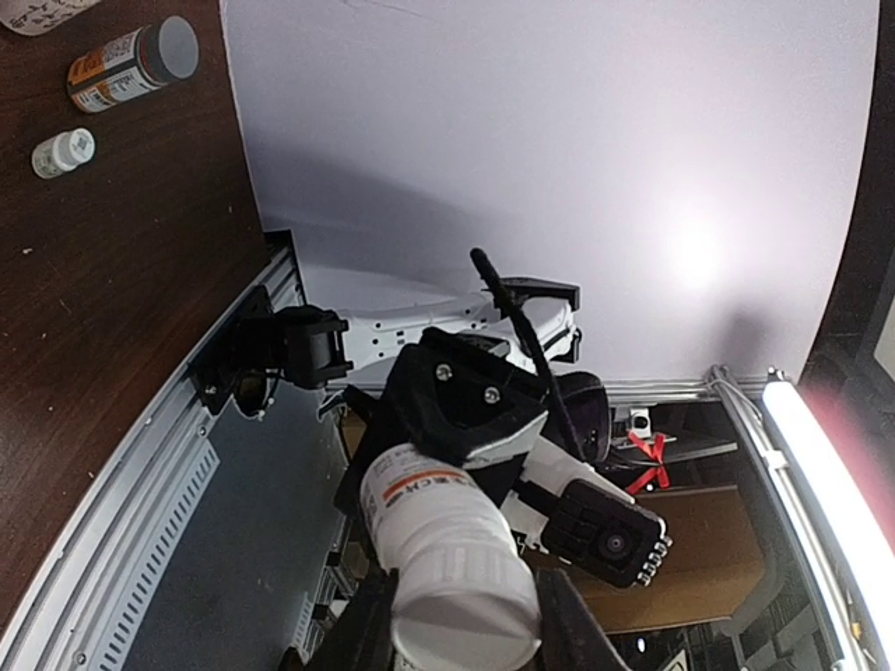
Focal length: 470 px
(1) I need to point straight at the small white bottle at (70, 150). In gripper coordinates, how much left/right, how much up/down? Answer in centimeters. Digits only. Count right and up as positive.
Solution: -27.1, 11.8
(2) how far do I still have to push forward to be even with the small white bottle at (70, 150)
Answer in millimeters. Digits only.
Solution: 197
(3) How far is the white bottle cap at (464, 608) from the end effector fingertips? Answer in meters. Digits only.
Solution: 0.021
